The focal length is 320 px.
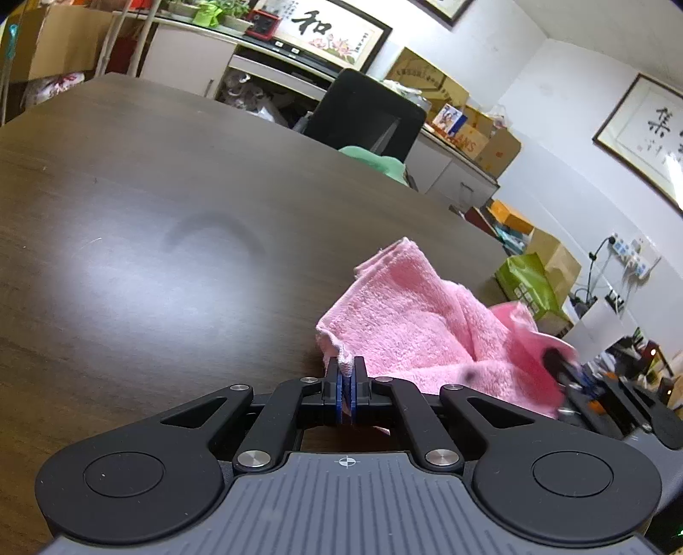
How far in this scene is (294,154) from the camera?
42.7 centimetres

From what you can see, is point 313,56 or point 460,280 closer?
point 460,280

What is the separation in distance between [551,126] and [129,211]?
2049mm

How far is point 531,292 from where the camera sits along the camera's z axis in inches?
17.67

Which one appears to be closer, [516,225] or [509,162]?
[516,225]

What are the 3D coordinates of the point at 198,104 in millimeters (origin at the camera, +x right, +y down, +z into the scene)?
(-237, -290, 398)

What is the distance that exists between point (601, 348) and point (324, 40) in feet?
6.346

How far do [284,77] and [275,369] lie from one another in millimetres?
1427

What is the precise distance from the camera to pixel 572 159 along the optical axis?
1.286m

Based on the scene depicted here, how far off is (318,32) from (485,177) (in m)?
1.303

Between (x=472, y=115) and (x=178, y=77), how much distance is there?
1658mm

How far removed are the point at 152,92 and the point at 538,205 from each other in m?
1.738

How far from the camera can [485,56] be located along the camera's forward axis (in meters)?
1.592

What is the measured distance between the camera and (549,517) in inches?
1.50

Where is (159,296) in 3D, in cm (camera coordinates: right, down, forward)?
(-11.4, 0.4, 16.7)

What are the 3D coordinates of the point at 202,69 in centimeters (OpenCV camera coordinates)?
(-63.7, -94.9, 102.8)

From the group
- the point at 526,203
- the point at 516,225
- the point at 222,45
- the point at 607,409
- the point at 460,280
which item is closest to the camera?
the point at 607,409

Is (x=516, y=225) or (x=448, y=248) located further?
(x=516, y=225)

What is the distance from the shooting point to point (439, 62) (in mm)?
1627

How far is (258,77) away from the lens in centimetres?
117.2

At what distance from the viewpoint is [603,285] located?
1050 millimetres

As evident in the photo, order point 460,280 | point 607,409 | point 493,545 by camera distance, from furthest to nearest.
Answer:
point 460,280
point 607,409
point 493,545

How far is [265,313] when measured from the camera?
0.206m
